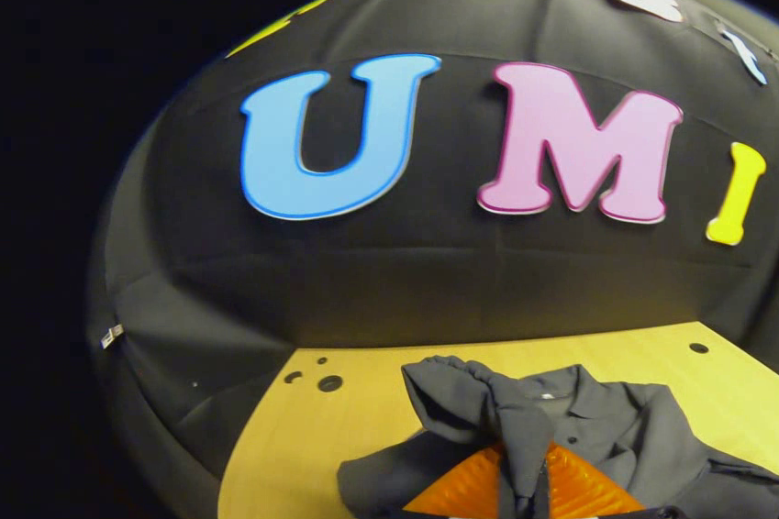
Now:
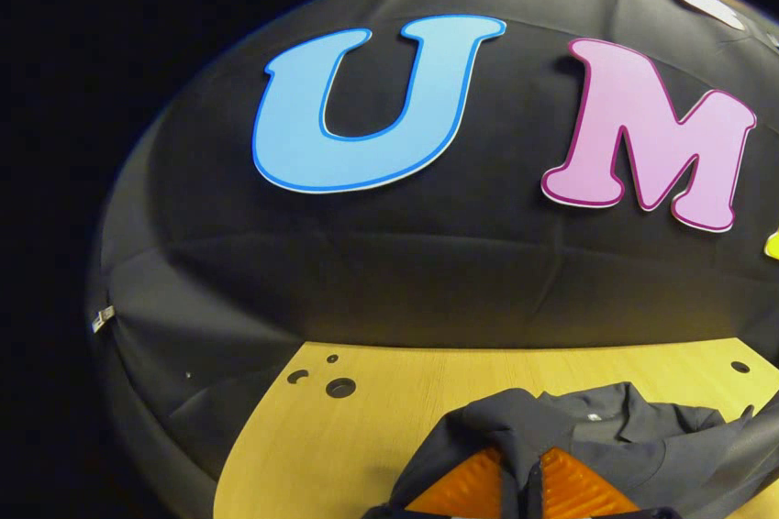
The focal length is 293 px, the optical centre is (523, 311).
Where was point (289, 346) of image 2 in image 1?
[283, 352]
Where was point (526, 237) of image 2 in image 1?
[472, 244]
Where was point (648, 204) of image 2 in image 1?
[576, 206]
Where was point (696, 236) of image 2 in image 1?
[630, 228]
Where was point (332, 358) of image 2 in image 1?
[322, 361]
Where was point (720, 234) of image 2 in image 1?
[653, 224]
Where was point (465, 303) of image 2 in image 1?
[429, 304]
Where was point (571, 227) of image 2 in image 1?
[509, 232]
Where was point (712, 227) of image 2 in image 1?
[643, 219]
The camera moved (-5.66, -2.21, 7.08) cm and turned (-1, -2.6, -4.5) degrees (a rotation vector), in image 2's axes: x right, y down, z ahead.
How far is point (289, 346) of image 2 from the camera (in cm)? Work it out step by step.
Match in image 1: (283, 352)
Lens distortion: too large to triangulate
Depth by eye ~ 46.8 cm
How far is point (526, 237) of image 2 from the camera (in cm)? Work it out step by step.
Match in image 1: (472, 244)
Lens distortion: too large to triangulate
Depth by eye ~ 39.9 cm
